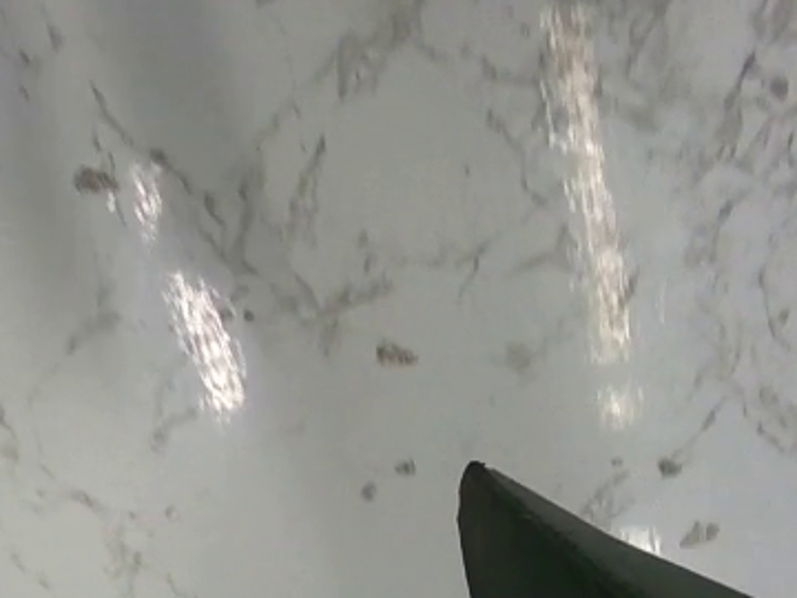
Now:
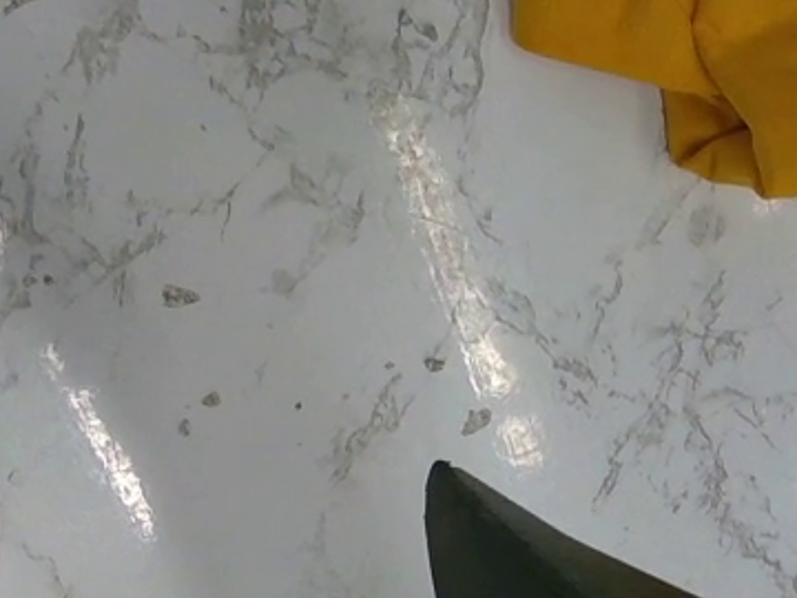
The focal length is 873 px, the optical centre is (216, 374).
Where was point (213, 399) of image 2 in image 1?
[408, 468]
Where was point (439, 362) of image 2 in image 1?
[675, 467]
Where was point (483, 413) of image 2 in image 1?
[710, 527]
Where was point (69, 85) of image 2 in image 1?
[317, 98]
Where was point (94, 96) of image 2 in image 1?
[344, 115]
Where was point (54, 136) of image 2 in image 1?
[287, 155]
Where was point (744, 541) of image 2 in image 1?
out of view
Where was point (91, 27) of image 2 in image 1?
[358, 32]
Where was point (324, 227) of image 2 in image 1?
[582, 301]
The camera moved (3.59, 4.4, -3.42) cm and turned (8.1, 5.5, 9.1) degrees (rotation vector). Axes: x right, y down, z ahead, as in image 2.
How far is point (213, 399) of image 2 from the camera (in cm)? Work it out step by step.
In image 1: (408, 468)
Lens distortion: small
Corrected for the turn = (408, 468) rotated by (-8.1, -5.5, -9.1) degrees = (348, 567)
Parallax in y = 567 − 399 = 168 px
Pixels from centre = 567 − 374 = 193 px
Depth = (focal length × move down − pixels from centre × move ahead) / parallax = (873 × 4.4 − 193 × (-3.42)) / 168 = (3841.2 − (-660.06)) / 168 = 4501.26 / 168 = 26.8 cm
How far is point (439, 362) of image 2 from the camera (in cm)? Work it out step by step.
In image 1: (675, 467)
Lens distortion: small
Corrected for the turn = (675, 467) rotated by (-8.1, -5.5, -9.1) degrees = (599, 521)
Parallax in x = 599 − 439 = 160 px
Pixels from centre = 599 − 216 = 383 px
Depth = (focal length × move right − pixels from centre × move ahead) / parallax = (873 × 3.59 − 383 × (-3.42)) / 160 = (3134.07 − (-1309.86)) / 160 = 4443.93 / 160 = 27.8 cm
